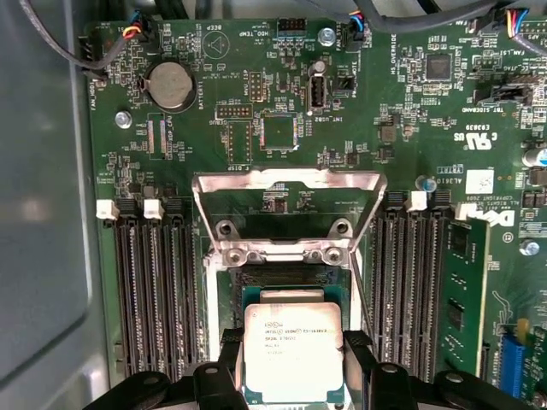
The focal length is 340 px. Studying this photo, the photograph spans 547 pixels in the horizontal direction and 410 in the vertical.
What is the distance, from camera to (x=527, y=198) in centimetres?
16.1

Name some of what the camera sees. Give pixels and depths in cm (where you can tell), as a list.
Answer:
- cpu cover (286, 181)
- green memory stick (462, 289): 14.6 cm

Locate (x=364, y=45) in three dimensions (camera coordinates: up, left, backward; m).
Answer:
(0.075, -0.042, -0.153)

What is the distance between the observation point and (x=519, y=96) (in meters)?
0.146

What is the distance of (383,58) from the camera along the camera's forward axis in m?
0.154

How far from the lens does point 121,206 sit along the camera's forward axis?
14.4 cm

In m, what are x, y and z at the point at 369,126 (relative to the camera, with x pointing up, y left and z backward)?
(0.039, -0.045, -0.158)

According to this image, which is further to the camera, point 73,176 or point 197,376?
point 73,176

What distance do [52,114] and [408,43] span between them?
0.157 meters

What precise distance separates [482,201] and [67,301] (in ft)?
0.640

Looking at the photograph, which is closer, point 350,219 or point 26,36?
point 26,36

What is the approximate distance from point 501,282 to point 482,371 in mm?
46

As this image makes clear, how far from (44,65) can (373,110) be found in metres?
0.139

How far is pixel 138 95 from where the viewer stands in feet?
0.510

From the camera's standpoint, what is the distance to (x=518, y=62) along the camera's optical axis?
154 mm

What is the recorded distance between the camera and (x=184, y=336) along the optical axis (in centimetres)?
16.8

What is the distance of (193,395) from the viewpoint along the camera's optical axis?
0.099 meters

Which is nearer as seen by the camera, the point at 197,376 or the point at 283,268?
the point at 197,376
